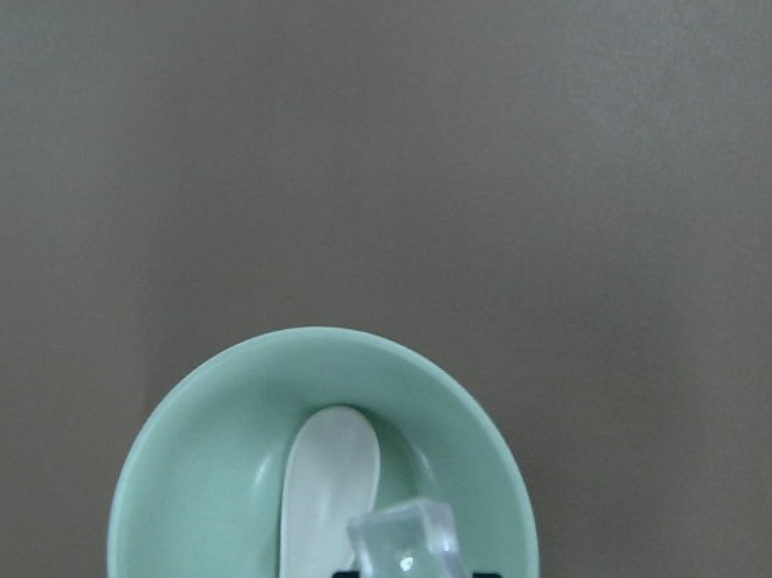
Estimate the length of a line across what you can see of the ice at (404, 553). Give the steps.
Real span ~ 2.7 cm
Endpoints: (356, 562), (458, 544)
Apparent span = sqrt((458 - 356)**2 + (562 - 544)**2) = 104 px
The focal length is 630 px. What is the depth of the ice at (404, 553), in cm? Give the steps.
Depth = focal length * real span / apparent span = 630 * 2.7 / 104 = 16.4 cm
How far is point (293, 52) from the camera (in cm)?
28.7
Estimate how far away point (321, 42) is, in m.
0.28
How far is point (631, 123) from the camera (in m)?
0.25
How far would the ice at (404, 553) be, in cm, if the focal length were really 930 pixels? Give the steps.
Depth = focal length * real span / apparent span = 930 * 2.7 / 104 = 24.1 cm
